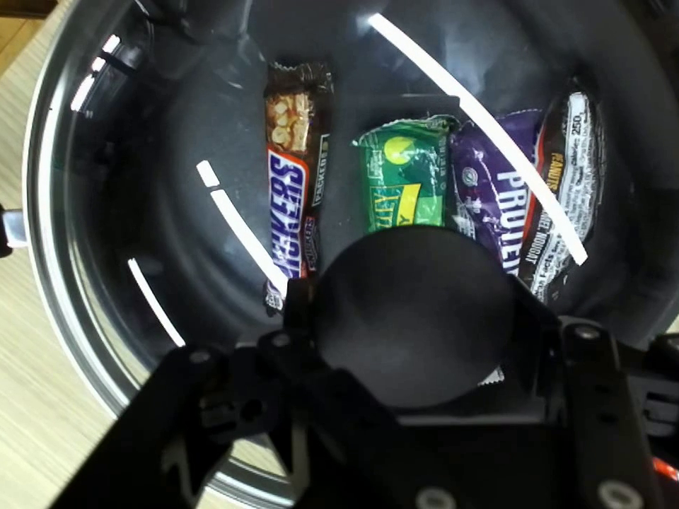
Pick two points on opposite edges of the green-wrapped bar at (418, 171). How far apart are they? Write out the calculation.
Physical size ≈ 4.0 cm
Edge pixels: (364, 176), (448, 169)
Size in the image = √((448 − 364)² + (176 − 169)²) = 84 px
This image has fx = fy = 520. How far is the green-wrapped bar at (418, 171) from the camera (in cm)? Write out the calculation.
Distance = focal length × physical size / size in the image = 520 × 4.0 / 84 = 24.8 cm
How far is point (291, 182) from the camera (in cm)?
24.9
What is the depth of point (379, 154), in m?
0.248
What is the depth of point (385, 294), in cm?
14.1
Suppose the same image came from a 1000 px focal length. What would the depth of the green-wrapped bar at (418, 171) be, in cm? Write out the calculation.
Distance = focal length × physical size / size in the image = 1000 × 4.0 / 84 = 47.6 cm
